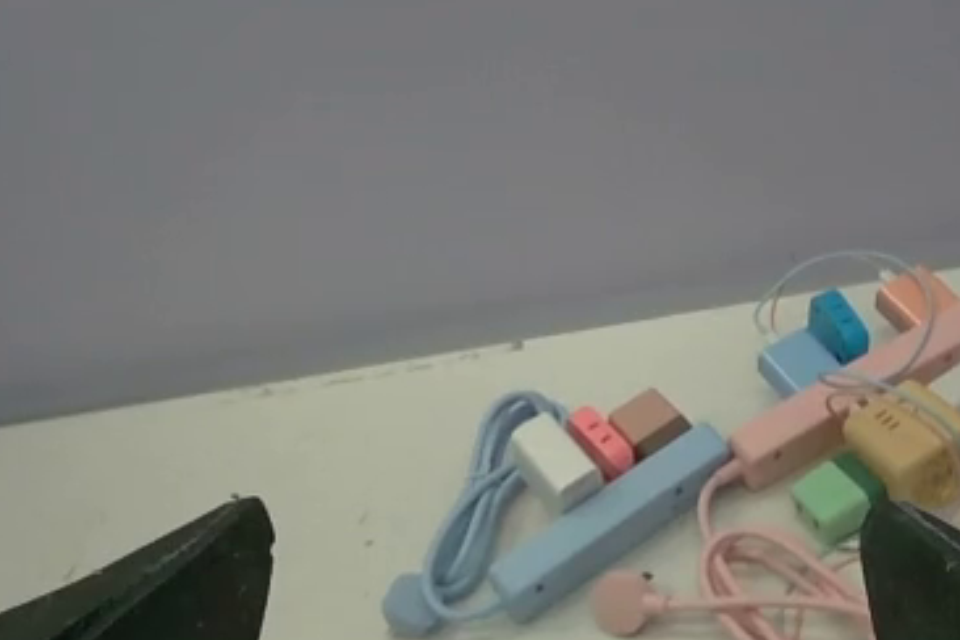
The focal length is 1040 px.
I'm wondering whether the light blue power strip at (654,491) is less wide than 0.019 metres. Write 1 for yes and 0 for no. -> 0
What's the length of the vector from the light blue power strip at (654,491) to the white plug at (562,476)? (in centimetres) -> 5.9 centimetres
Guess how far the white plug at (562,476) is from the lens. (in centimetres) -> 62.5 centimetres
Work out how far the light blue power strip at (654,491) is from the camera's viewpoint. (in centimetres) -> 63.9 centimetres
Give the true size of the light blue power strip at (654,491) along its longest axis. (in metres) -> 0.172 metres
